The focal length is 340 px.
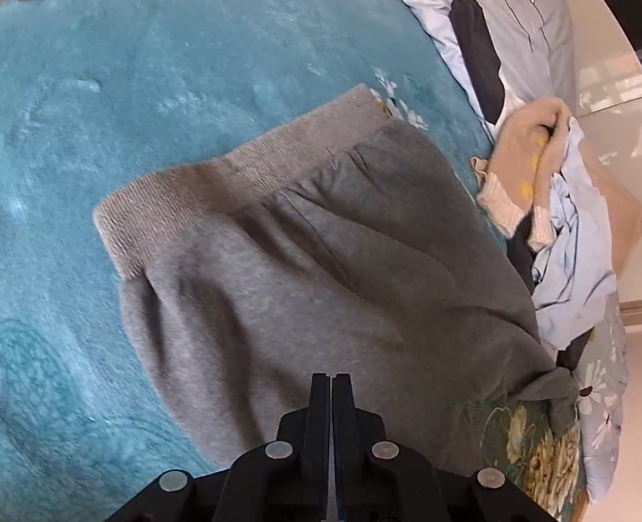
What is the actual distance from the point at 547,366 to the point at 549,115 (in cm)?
40.7

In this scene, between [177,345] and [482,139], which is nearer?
[177,345]

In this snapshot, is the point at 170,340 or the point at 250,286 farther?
the point at 250,286

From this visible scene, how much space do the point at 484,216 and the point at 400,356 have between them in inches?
11.09

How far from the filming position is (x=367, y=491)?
0.060 metres

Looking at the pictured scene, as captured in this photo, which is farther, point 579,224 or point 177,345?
point 579,224

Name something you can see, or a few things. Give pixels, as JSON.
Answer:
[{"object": "teal blanket", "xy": [17, 137]}]

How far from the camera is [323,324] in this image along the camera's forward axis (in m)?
0.188

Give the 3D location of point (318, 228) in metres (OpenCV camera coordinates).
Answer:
(-0.002, -0.021, 0.215)

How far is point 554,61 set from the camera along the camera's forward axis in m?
0.657

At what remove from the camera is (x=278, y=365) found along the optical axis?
0.563ft

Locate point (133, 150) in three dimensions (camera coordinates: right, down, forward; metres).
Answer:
(-0.113, -0.069, 0.174)

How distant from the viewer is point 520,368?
36.6cm

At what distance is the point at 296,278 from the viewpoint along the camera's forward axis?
18.6cm

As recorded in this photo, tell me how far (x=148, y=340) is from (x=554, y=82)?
109.0 centimetres

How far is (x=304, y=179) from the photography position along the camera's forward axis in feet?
0.732

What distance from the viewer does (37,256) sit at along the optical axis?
0.131 metres

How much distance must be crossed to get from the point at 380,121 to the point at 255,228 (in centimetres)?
15.2
